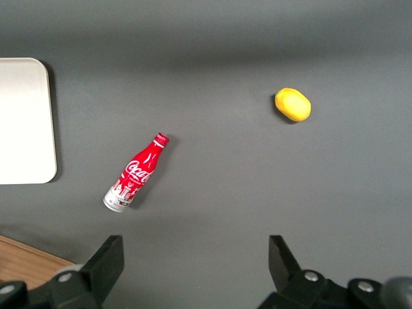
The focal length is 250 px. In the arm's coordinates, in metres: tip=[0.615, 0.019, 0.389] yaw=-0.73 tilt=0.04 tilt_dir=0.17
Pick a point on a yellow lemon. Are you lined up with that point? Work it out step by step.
Yellow lemon: at (293, 105)
Going straight down, the gripper lands at: (201, 160)
Gap right in the image ~ 0.192 m
Gap up in the image ~ 0.115 m
Image right, in the arm's axes = (cos(yaw), sin(yaw)) = (cos(-0.73), sin(-0.73)) = (0.745, -0.667)
Image up, in the arm's axes = (-sin(yaw), cos(yaw)) = (0.667, 0.745)
Move = gap right * image right + gap up * image up = 0.192 * (0.745, -0.667) + 0.115 * (0.667, 0.745) = (0.220, -0.042) m
New position = tip + move = (0.615, 0.019) + (0.220, -0.042) = (0.835, -0.023) m
Length of the move = sqrt(0.220**2 + (-0.042)**2) = 0.224 m
Lined up (within 0.02 m)? 0.224 >= 0.02, so no
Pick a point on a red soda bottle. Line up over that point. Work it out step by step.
Red soda bottle: at (136, 171)
Going straight down, the gripper lands at: (201, 160)
Gap right in the image ~ -0.135 m
Gap up in the image ~ -0.015 m
Image right, in the arm's axes = (cos(yaw), sin(yaw)) = (cos(-0.73), sin(-0.73)) = (0.745, -0.667)
Image up, in the arm's axes = (-sin(yaw), cos(yaw)) = (0.667, 0.745)
Move = gap right * image right + gap up * image up = -0.135 * (0.745, -0.667) + (-0.015) * (0.667, 0.745) = (-0.111, 0.079) m
New position = tip + move = (0.615, 0.019) + (-0.111, 0.079) = (0.504, 0.098) m
Length of the move = sqrt((-0.111)**2 + 0.079**2) = 0.136 m
Lined up before the move (within 0.02 m)? 0.136 >= 0.02, so no
